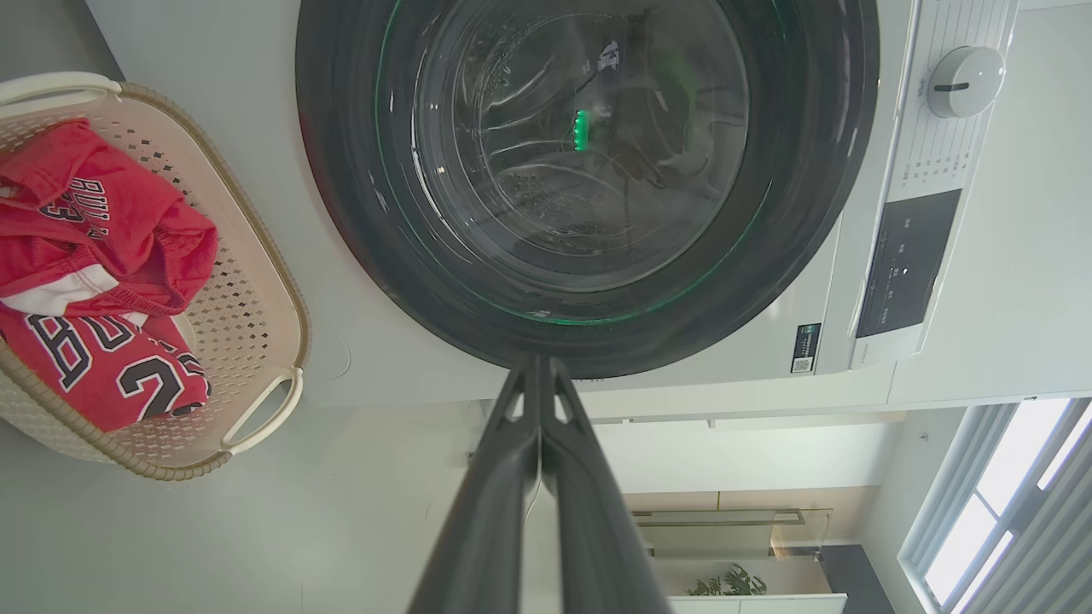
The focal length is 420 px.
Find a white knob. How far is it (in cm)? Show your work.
Position in the image: (964, 81)
Endpoints: (966, 46), (966, 118)
Size in the image = 118 - 46 = 72 px
Physical size ~ 4.5 cm
Depth = focal length * physical size / size in the image = 420 * 4.5 / 72 = 26.2 cm
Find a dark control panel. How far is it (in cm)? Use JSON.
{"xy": [909, 259], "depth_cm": 32.4}
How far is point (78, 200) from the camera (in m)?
0.277
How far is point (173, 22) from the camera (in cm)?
31.5
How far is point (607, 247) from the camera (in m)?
0.409
